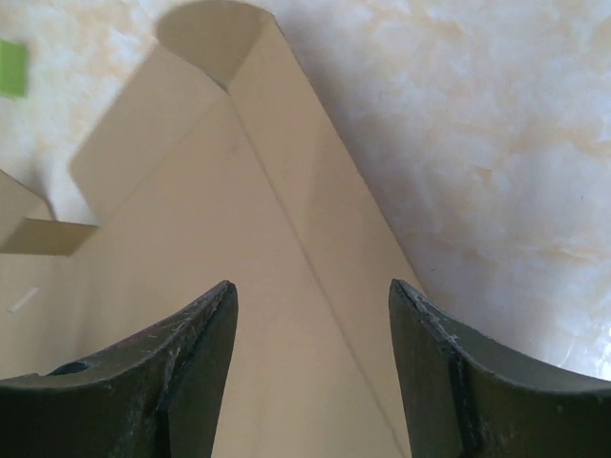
From fingertips to the cardboard located at column 221, row 183, what's the distance, in centimeters?
17.4 centimeters
